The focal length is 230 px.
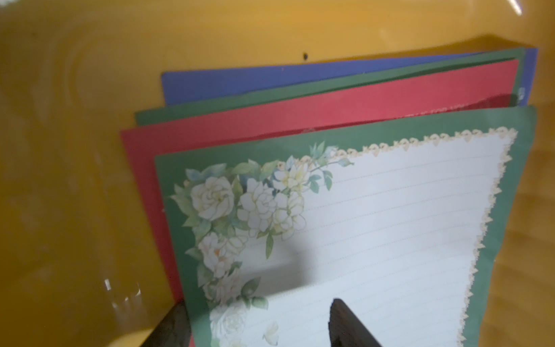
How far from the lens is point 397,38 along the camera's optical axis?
0.099m

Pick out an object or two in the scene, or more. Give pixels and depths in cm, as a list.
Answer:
- green-bordered sheet [374,224]: 11.2 cm

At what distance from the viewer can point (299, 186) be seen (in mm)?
93

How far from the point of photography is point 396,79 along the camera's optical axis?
10.0 centimetres

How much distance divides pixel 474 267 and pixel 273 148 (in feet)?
0.475

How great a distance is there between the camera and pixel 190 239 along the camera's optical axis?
0.081 m

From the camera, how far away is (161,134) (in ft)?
0.235

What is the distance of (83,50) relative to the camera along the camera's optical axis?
0.061 m

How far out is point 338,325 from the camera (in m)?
0.085

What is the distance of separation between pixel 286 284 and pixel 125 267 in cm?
6.6

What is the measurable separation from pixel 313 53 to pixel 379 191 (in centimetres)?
6.4

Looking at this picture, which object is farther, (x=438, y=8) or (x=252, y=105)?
(x=438, y=8)

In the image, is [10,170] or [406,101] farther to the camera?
[406,101]

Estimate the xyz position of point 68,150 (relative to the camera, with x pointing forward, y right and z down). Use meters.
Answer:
(0.065, -0.065, -0.007)

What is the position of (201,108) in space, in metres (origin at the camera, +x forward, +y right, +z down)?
(0.075, -0.026, -0.020)

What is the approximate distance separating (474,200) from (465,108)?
0.048 meters

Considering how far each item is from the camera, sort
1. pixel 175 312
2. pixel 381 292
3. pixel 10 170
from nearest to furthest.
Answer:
1. pixel 10 170
2. pixel 175 312
3. pixel 381 292

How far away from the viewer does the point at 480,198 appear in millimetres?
129
